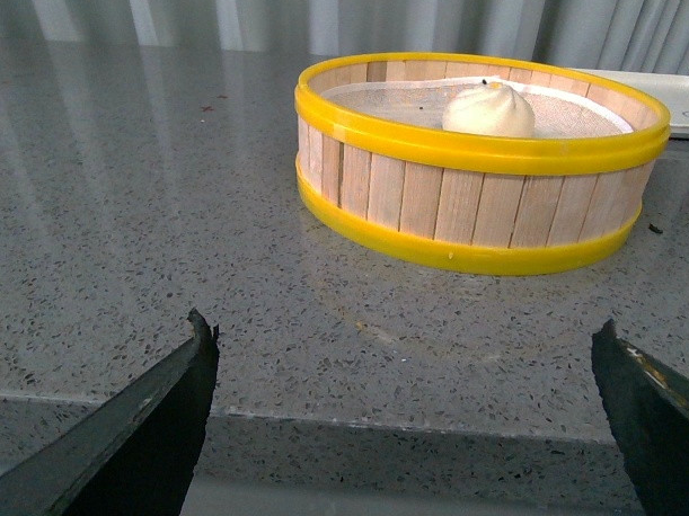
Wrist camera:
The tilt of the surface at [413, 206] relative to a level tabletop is 89°.
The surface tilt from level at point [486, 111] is 31°.
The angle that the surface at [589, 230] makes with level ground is 88°.
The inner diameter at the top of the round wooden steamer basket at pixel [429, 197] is 21.5 cm.
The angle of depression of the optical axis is 33°.
